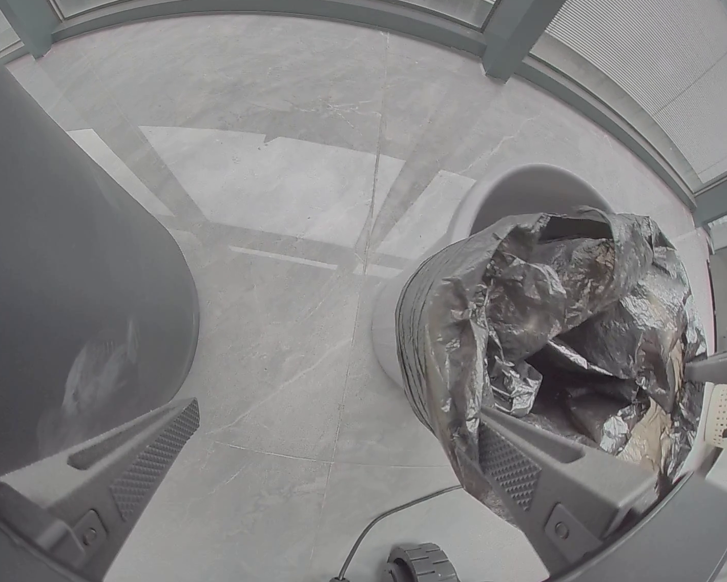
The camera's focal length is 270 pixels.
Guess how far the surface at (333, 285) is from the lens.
About 36.1 cm.
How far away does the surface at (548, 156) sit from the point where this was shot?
About 52.6 cm.
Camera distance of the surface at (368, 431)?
About 34.0 cm.
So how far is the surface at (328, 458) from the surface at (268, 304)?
About 22.3 cm.
